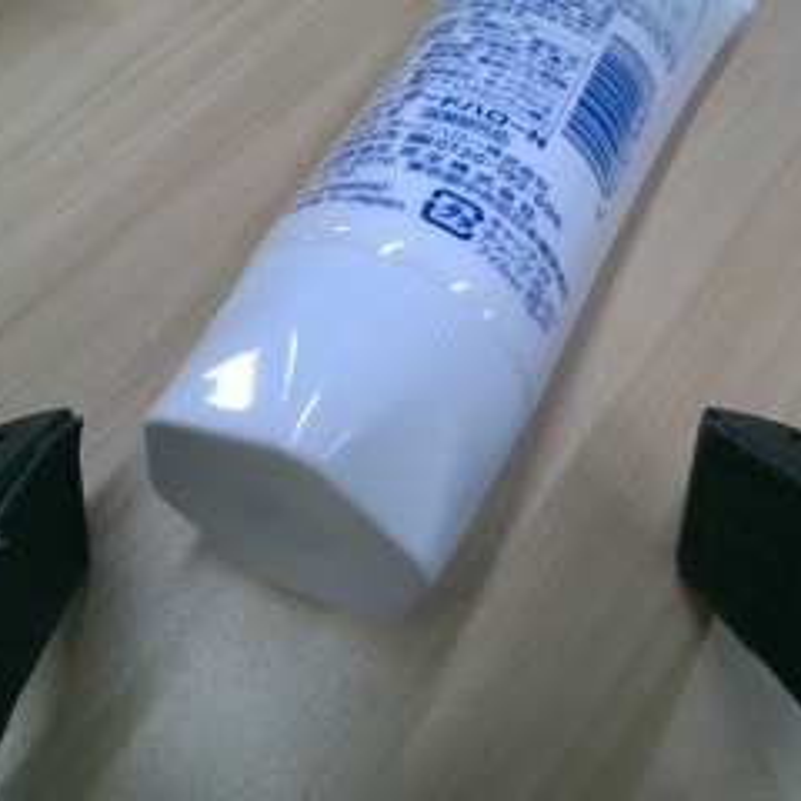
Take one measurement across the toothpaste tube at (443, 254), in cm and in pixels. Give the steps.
Real span ≈ 3.5 cm
Opposite edges: (313, 181), (572, 326)
Span in the image = √((572 − 313)² + (326 − 181)²) = 297 px
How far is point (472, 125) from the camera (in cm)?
8.7
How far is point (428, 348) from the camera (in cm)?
7.1
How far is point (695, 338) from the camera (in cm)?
11.6
